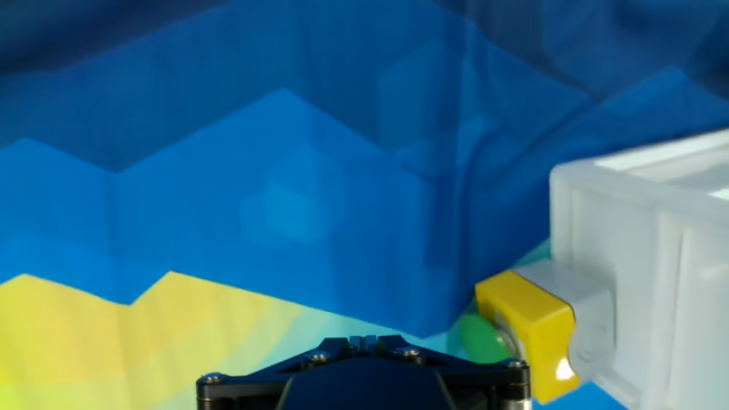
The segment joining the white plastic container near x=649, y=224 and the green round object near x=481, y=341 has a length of 13.8 centimetres.
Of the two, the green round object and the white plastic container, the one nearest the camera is the white plastic container.
